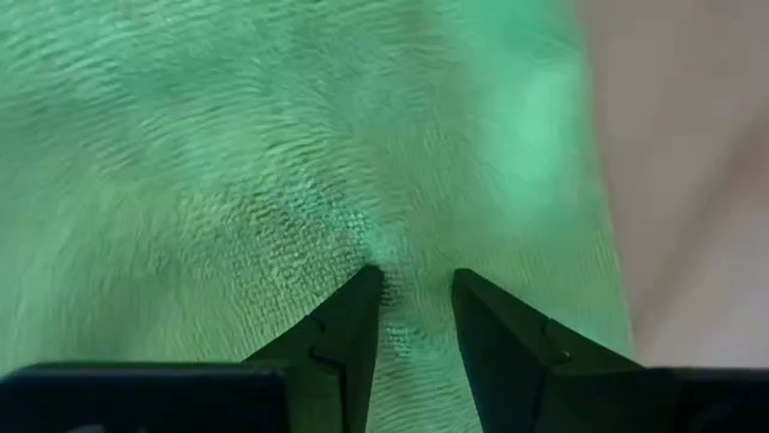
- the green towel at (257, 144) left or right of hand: left
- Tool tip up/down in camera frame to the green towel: up
